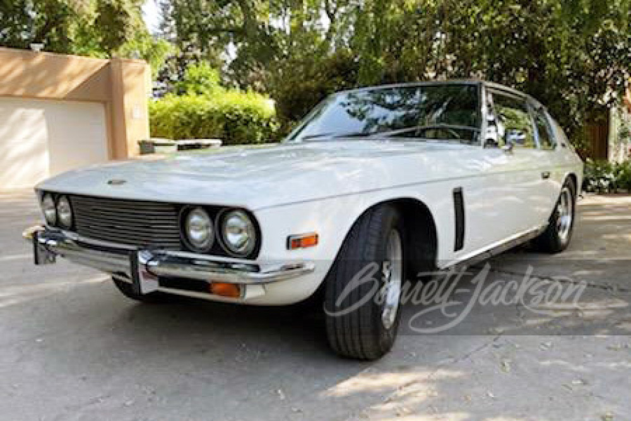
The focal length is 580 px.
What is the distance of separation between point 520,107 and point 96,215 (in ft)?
11.7

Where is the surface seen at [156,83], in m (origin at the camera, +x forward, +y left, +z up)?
(35.88, 9.86, 7.85)

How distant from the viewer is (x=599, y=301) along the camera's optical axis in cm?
400

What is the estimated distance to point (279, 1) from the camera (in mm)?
22938

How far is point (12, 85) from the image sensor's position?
12.9 metres

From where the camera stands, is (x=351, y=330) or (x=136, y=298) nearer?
(x=351, y=330)

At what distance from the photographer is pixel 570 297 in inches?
162

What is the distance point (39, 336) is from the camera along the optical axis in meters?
3.51

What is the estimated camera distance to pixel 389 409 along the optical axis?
2.56 m

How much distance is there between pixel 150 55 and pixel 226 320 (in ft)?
74.1

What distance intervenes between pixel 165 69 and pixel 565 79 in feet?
99.1

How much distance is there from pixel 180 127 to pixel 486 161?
1460cm

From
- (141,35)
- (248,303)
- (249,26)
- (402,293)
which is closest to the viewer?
(248,303)

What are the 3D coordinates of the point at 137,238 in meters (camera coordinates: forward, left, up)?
(2.86, 0.88, -0.14)

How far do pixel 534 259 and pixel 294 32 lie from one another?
418 inches

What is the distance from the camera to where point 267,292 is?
259 centimetres

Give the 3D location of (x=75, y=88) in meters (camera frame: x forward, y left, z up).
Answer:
(14.06, 5.82, 2.97)

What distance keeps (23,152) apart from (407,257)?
12.4m

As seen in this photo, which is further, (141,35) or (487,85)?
(141,35)

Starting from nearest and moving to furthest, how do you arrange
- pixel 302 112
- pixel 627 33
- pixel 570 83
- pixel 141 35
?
pixel 627 33 → pixel 570 83 → pixel 302 112 → pixel 141 35

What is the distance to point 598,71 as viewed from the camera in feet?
33.9

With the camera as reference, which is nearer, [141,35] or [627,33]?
[627,33]

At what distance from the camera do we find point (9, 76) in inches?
505
